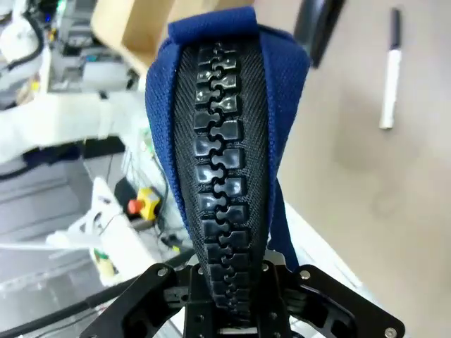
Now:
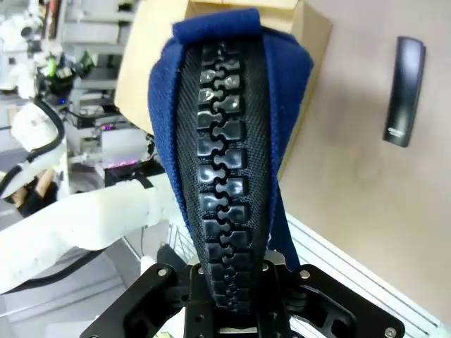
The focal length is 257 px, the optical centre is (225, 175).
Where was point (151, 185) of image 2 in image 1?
[106, 97]
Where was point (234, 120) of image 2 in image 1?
moved
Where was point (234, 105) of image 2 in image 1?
moved
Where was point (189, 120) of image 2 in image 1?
on the gripper
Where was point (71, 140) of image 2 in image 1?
[55, 67]
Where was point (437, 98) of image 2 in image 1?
[346, 35]
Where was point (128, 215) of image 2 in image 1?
[81, 122]
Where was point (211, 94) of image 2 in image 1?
moved
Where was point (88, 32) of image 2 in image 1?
out of view
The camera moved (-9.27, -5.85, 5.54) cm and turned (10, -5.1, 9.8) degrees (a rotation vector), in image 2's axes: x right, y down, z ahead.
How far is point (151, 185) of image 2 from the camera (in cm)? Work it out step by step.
Match in image 1: (106, 97)
Lens distortion: too large to triangulate
Estimated depth ≈ 56.9 cm
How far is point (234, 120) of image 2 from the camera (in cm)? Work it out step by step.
Match in image 1: it moved, so can't triangulate
Estimated depth ≈ 6.3 cm
